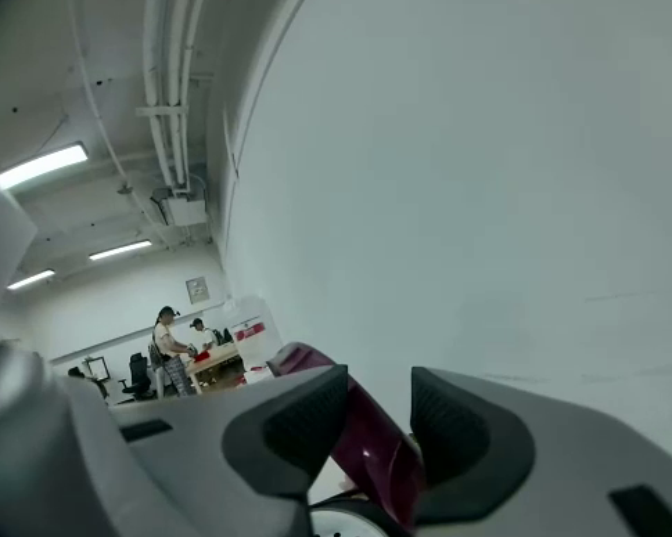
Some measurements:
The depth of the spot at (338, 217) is 47.9 cm.
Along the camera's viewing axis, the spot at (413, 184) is 29.2 cm out.
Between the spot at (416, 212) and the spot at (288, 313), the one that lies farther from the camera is the spot at (288, 313).
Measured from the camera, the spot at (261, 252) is 118.3 cm away.
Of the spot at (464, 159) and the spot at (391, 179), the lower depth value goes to the spot at (464, 159).
